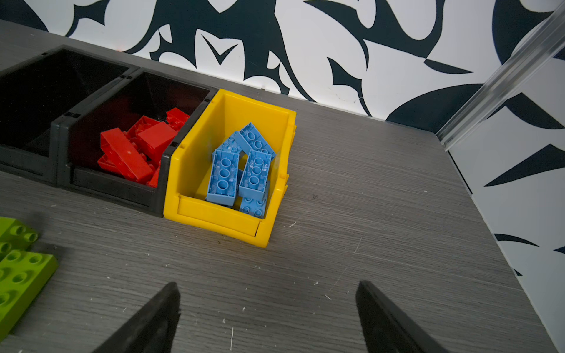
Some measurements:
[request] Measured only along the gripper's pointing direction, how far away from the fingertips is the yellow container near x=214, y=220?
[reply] ~11.5 centimeters
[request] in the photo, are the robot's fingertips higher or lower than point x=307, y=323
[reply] Higher
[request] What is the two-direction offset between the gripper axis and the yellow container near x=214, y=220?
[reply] 6.0 centimeters to the left / 5.1 centimeters down
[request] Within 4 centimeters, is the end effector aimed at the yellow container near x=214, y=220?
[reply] No
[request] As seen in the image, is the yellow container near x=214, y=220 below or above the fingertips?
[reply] Above
